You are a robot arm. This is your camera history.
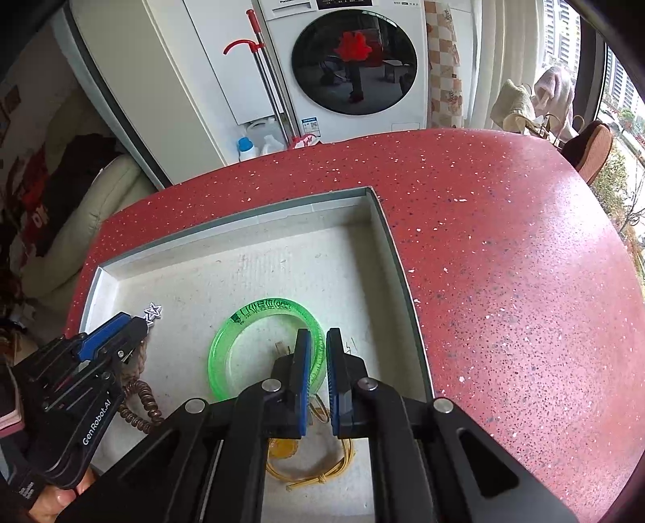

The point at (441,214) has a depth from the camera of 7.1 inches.
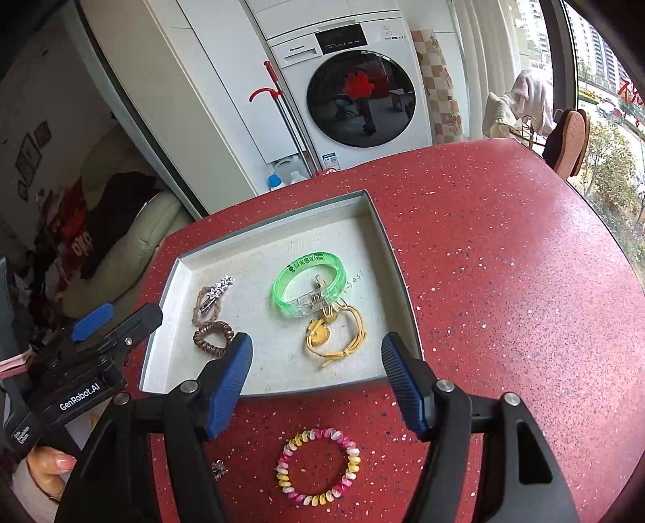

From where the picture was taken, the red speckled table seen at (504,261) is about 7.7 inches away.
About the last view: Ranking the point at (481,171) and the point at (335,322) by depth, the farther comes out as the point at (481,171).
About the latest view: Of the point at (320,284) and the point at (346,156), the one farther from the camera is the point at (346,156).
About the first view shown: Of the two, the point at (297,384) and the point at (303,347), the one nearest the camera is the point at (297,384).
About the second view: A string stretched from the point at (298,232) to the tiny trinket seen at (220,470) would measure 11.3 inches.
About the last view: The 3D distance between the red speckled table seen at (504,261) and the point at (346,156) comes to 43.1 inches.
